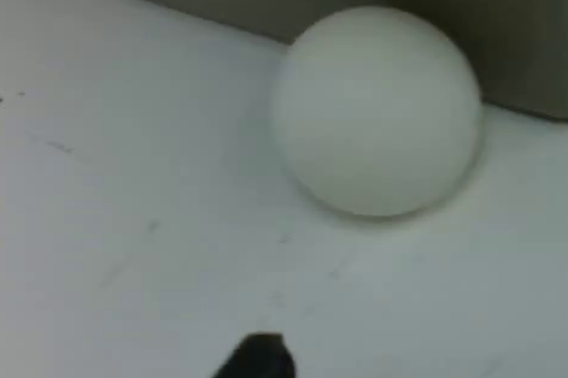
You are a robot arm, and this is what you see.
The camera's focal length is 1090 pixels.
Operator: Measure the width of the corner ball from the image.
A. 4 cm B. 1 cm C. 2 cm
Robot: A
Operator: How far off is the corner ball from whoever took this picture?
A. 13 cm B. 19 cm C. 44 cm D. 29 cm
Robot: B
